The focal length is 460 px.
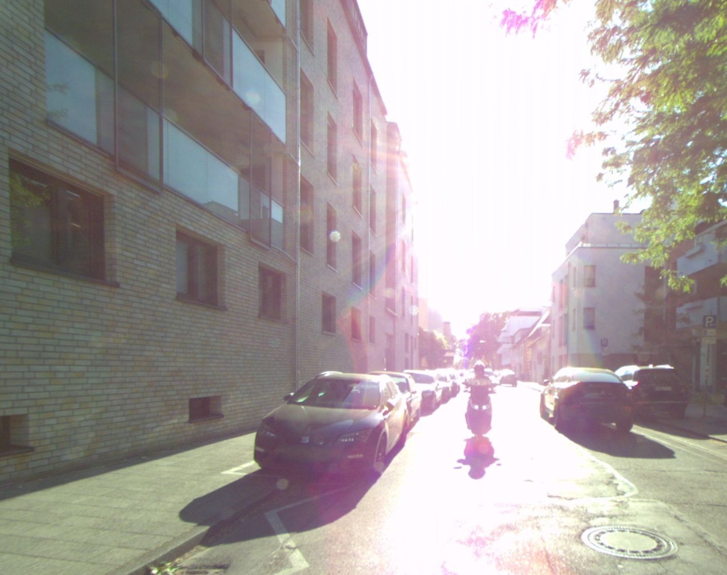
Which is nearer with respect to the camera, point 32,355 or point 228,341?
point 32,355

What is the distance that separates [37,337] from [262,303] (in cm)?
582

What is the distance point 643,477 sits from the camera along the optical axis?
632 centimetres

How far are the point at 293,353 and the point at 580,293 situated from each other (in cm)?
2396

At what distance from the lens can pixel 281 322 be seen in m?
12.5

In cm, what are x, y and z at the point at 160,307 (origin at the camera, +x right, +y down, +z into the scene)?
(-314, 41, 844)

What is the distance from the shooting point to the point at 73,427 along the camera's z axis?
6.83 m

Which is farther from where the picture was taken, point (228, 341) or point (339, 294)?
point (339, 294)

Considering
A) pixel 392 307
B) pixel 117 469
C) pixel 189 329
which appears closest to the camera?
pixel 117 469

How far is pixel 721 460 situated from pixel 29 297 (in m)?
11.5

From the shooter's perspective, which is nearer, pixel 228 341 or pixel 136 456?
pixel 136 456

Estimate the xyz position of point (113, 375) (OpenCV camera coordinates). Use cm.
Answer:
(-344, 132, 736)

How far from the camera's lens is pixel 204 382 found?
9.28m

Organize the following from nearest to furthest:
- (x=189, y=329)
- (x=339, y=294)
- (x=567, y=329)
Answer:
(x=189, y=329)
(x=339, y=294)
(x=567, y=329)

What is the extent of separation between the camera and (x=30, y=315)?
6.44m

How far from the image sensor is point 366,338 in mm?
20020

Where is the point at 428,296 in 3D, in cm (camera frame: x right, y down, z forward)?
(707, 94, 4849)

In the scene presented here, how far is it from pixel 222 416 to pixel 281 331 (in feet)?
10.2

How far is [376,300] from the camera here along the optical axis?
72.7ft

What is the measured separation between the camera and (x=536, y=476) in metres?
6.65

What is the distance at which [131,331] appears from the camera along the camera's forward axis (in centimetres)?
778

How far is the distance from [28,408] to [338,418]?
3549 millimetres

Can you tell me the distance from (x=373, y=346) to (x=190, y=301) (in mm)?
12312
